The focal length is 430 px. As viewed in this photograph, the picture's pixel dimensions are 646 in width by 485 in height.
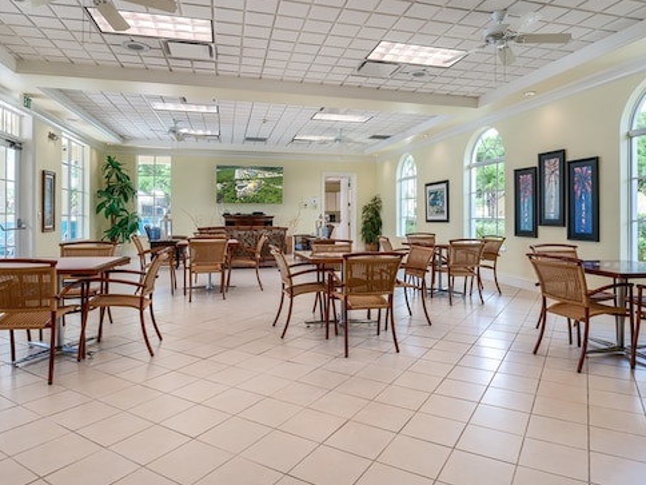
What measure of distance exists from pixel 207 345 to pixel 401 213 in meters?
8.63

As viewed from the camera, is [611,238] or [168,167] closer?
[611,238]

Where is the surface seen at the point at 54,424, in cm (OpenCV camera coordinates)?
(-147, 99, 250)

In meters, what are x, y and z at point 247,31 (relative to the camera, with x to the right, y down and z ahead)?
(-0.79, -2.24, 4.49)

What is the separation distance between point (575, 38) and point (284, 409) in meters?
4.84

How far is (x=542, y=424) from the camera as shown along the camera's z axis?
7.95ft

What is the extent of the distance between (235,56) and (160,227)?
23.7 ft

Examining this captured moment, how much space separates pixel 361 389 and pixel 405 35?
3.67 m

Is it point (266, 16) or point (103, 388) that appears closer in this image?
point (103, 388)

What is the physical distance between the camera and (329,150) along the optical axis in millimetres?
12436

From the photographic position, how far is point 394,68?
5564mm

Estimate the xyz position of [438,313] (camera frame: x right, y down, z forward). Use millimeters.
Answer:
(1374, 830, 5141)

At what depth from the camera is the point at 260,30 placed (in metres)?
4.45

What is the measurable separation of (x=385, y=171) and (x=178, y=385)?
10.5 meters

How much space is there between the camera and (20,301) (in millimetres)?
3068

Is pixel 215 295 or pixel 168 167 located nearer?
pixel 215 295

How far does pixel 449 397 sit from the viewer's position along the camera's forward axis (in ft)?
9.16

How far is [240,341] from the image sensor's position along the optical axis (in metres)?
4.10

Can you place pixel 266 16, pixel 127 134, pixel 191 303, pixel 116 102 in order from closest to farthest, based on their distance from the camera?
pixel 266 16
pixel 191 303
pixel 116 102
pixel 127 134

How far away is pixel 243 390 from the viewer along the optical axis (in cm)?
294

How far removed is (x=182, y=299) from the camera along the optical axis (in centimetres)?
614

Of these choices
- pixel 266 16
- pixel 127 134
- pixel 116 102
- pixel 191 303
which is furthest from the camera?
pixel 127 134

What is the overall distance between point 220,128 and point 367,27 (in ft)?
20.0
